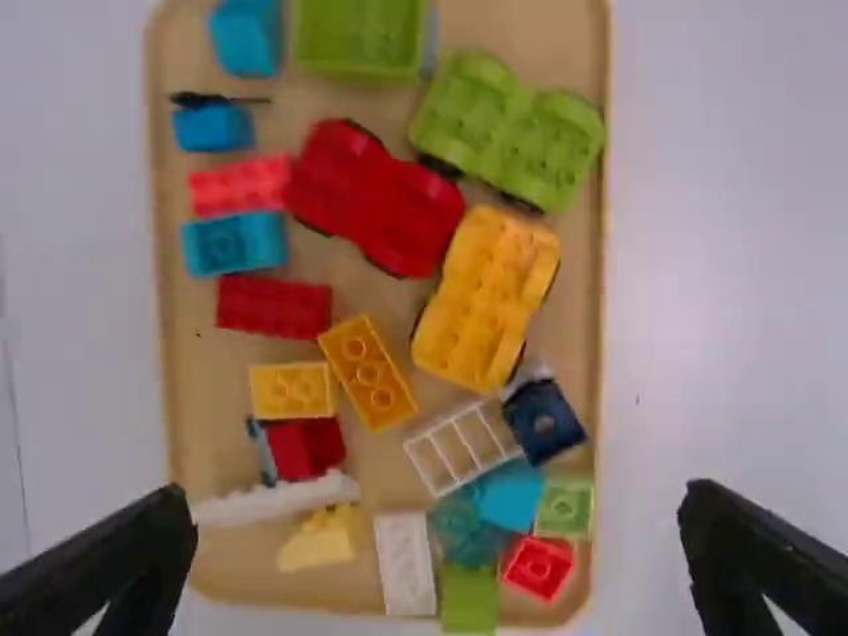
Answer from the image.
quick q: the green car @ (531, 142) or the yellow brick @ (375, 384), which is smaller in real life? yellow brick
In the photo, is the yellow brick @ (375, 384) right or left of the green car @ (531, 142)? left
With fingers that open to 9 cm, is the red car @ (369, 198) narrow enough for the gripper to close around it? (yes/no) Yes
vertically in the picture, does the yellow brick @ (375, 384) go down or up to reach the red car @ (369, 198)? up
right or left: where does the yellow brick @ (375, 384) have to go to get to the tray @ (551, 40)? right
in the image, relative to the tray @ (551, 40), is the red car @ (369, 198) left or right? left
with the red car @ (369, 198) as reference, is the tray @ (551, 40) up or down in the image up
